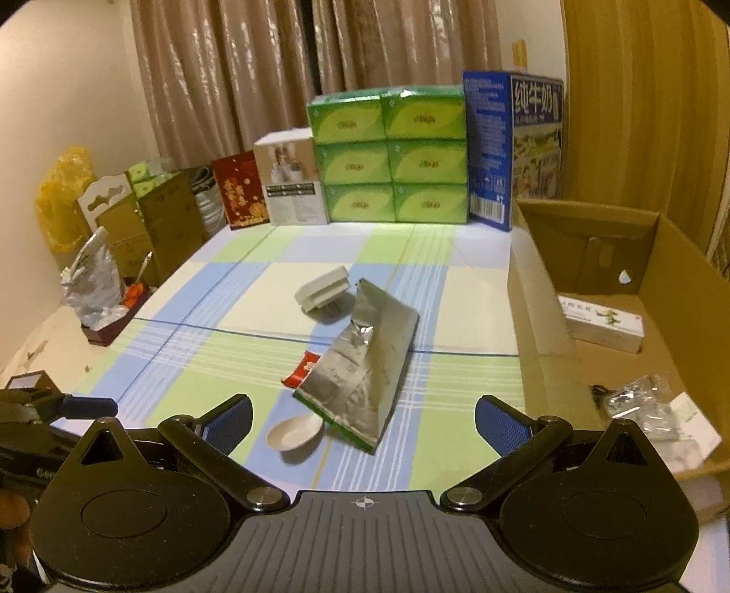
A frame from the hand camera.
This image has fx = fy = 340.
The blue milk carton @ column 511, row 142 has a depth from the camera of 0.458 meters.
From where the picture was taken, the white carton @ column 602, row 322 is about 0.315 meters away.
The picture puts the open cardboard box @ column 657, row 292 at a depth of 0.324 meters.
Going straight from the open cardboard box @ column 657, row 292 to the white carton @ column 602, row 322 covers 0.123 meters.
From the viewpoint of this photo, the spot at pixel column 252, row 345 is 0.412 meters away.
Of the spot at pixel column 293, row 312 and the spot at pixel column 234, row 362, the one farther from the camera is the spot at pixel column 293, row 312.
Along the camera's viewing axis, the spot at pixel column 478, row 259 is 0.499 meters out.
